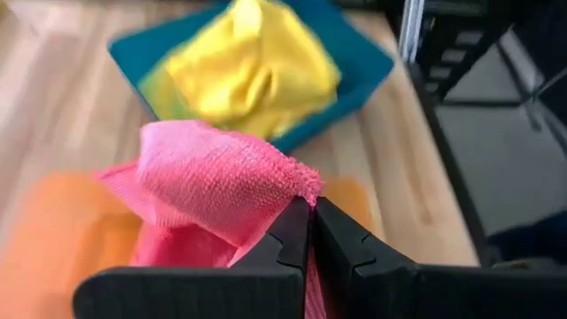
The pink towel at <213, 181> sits 11.3 cm from the camera.
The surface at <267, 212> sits 11.4 cm from the camera.
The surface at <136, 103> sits 33.4 cm from the camera.
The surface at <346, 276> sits 6.4 cm from the camera.
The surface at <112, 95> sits 33.4 cm from the camera.
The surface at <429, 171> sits 34.3 cm from the camera.
